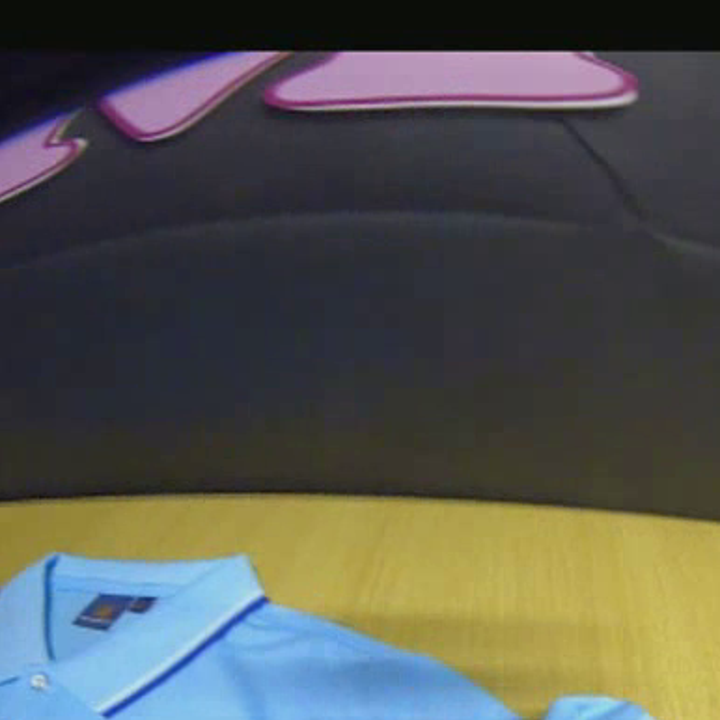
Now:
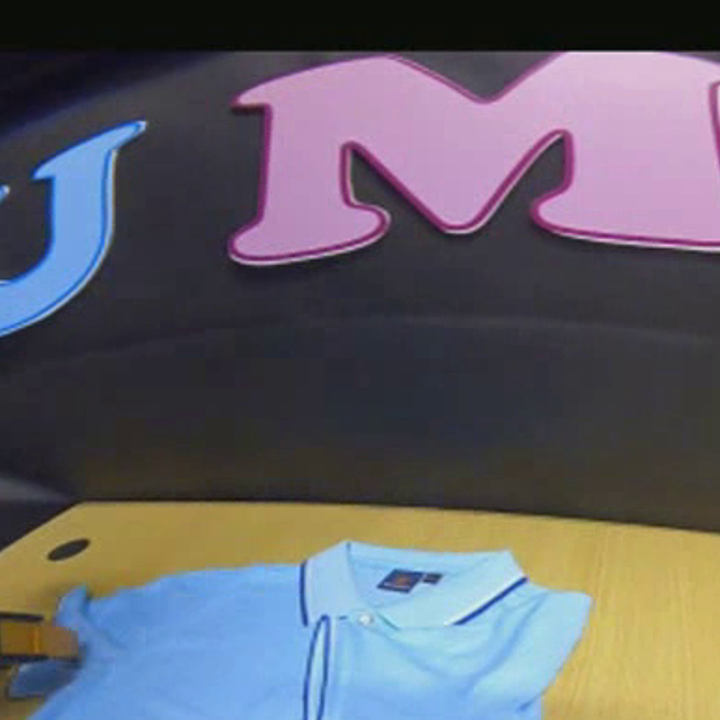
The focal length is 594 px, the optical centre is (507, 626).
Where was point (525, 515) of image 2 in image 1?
[296, 495]
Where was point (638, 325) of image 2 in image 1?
[430, 213]
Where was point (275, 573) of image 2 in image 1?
out of view
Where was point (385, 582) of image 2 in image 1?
[84, 615]
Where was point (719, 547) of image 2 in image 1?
[562, 527]
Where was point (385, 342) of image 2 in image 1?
[95, 279]
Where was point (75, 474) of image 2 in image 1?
out of view
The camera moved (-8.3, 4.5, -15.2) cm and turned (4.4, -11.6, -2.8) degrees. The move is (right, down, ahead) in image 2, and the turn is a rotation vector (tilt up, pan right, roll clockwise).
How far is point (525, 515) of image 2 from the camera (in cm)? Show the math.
Match in image 1: (296, 495)
Lens distortion: too large to triangulate
Estimated depth ≈ 59.7 cm
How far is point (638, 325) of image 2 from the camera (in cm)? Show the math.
Match in image 1: (430, 213)
Lens distortion: too large to triangulate
Estimated depth ≈ 41.4 cm
